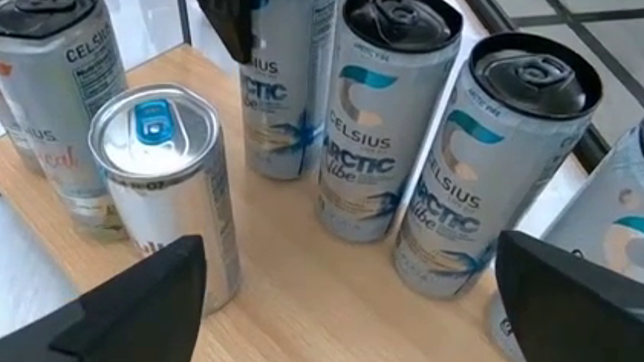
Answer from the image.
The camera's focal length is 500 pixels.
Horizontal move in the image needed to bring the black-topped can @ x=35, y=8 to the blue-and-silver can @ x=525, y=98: right.
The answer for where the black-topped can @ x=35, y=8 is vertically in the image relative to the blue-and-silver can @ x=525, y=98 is up.
